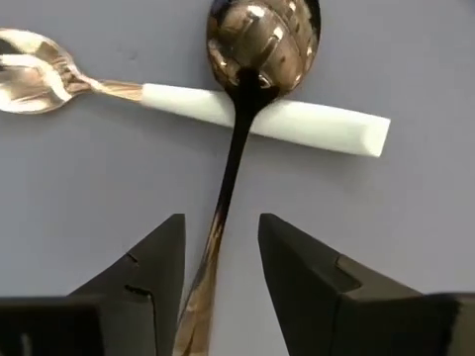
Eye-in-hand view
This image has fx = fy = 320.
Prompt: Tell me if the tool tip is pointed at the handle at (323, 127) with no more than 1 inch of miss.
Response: No

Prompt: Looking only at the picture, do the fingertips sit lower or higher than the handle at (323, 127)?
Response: Lower

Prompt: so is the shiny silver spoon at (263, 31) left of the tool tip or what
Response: No

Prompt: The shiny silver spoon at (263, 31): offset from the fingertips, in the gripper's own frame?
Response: Right: 0.012 metres, up: 0.065 metres and forward: 0.026 metres

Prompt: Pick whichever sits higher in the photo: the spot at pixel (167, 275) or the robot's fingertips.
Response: The robot's fingertips

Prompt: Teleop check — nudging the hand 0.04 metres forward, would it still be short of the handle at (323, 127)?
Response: No

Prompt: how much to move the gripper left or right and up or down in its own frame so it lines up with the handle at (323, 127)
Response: Right: 0.036 metres and up: 0.031 metres

